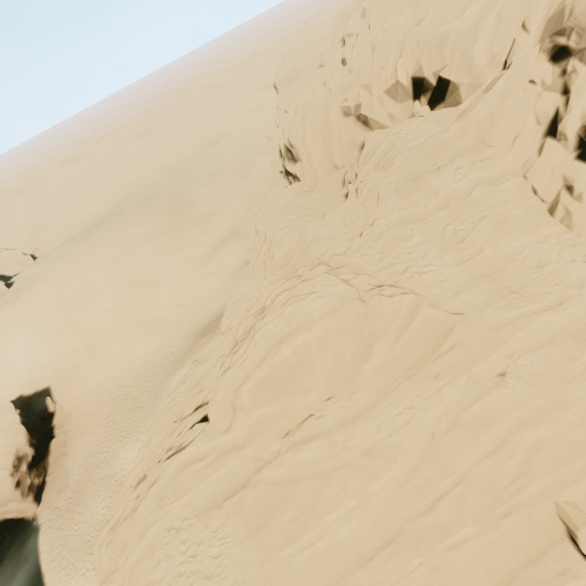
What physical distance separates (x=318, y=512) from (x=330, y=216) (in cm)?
1529

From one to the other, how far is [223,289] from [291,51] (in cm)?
4121

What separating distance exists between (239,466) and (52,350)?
33161mm

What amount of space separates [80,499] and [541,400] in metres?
33.1

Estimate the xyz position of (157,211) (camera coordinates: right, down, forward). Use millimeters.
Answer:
(-23609, -14325, 51219)

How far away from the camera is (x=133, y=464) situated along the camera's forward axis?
971 inches

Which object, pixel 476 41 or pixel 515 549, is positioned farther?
pixel 476 41

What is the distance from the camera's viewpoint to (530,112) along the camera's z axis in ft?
51.4

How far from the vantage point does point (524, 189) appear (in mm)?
15344

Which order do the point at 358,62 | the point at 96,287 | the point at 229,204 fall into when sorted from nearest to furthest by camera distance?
the point at 358,62 < the point at 96,287 < the point at 229,204

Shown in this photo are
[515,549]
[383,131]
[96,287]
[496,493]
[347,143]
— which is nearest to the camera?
[496,493]

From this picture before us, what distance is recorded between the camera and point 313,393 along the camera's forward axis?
1259 centimetres

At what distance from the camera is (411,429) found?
432 inches

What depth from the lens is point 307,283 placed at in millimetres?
12555

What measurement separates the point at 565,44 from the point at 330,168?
49.0 feet

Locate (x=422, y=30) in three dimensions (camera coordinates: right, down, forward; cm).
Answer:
(710, -1437, 1605)

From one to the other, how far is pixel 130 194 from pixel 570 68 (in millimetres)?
85467

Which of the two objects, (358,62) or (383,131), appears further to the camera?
(383,131)

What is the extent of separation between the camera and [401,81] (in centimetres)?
1777

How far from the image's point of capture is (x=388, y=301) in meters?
11.2

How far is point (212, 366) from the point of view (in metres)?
19.2

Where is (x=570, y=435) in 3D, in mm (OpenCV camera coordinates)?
(8736, 4476, 9211)

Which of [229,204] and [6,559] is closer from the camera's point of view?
[6,559]
